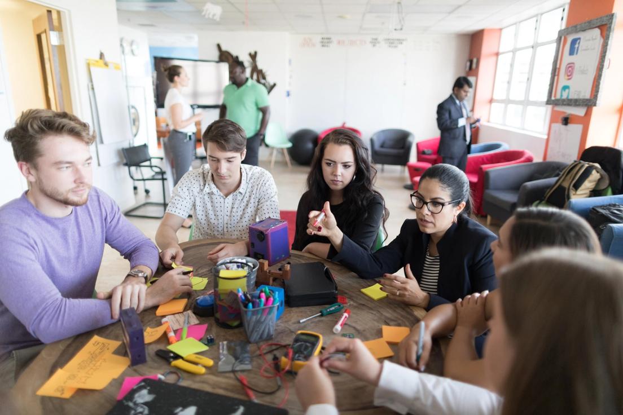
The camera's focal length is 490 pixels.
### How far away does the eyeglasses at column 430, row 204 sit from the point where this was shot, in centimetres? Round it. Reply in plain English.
The eyeglasses at column 430, row 204 sits 154 cm from the camera.

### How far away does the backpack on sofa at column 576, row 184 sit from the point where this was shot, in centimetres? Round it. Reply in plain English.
The backpack on sofa at column 576, row 184 sits 308 cm from the camera.

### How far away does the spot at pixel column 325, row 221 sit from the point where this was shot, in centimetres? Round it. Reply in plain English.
The spot at pixel column 325, row 221 sits 152 cm from the camera.

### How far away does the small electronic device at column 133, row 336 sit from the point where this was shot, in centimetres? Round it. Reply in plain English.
The small electronic device at column 133, row 336 sits 106 cm from the camera.

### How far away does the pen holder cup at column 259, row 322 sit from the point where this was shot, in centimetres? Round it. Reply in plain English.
The pen holder cup at column 259, row 322 sits 113 cm from the camera.

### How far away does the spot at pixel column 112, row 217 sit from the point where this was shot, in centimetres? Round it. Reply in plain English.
The spot at pixel column 112, row 217 sits 156 cm from the camera.

